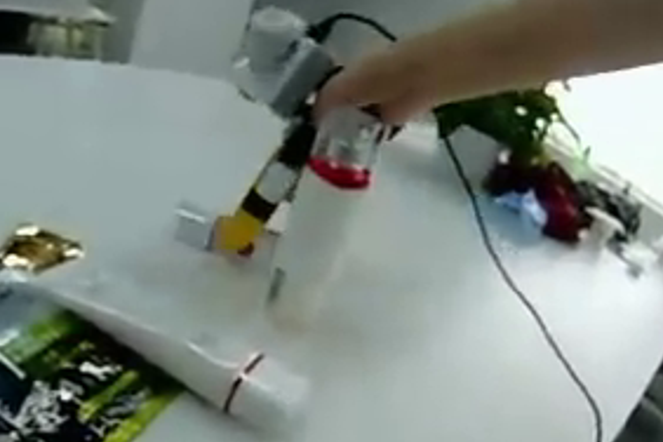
required jaw opening for the small bottle at pixel x=339, y=170: 4.5 cm
farther item, the white tube at pixel x=224, y=370 vs the gold foil packet: the gold foil packet
distance between the white tube at pixel x=224, y=370 and the gold foil packet at pixel x=31, y=248: 19.3 cm
the small bottle at pixel x=339, y=170 max extent: 16.4 cm
